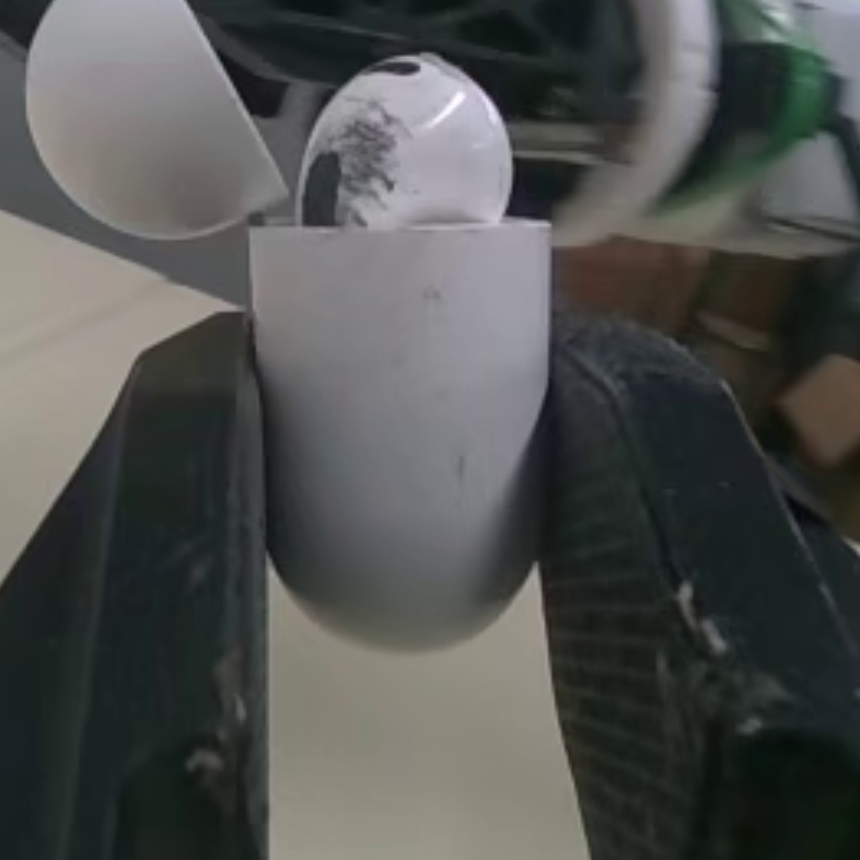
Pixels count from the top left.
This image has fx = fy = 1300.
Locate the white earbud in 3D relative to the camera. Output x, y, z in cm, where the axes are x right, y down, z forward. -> (0.8, -0.7, 8.5)
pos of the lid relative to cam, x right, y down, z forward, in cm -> (-1.3, -1.3, 10.4)
